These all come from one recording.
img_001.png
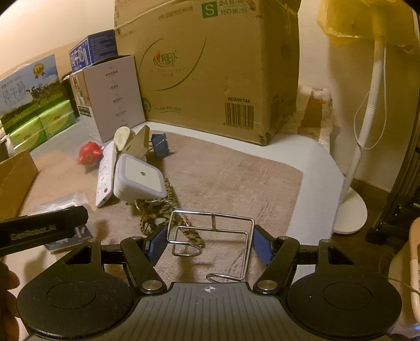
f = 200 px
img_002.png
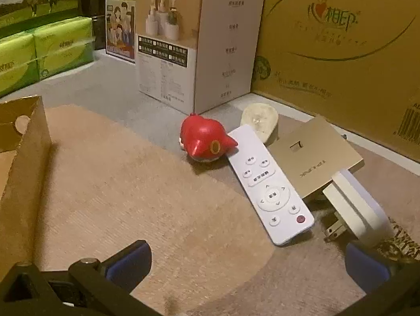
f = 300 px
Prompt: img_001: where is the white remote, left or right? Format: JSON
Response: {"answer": "left"}

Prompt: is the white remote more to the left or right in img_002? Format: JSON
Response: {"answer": "right"}

